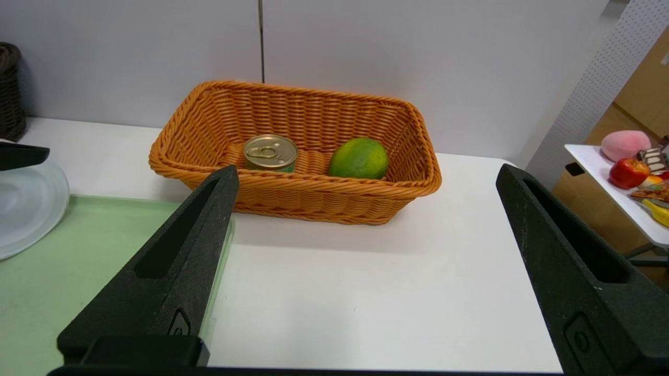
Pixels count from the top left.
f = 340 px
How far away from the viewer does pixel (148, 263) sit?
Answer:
Roughly 8.1 cm.
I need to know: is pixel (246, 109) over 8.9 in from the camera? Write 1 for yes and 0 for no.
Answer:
1
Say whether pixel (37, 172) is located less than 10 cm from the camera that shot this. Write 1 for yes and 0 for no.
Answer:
0
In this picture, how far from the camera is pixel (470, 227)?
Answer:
Roughly 44.5 cm.
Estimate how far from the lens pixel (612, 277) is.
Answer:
Roughly 8.2 cm.
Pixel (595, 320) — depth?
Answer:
Roughly 7.5 cm.
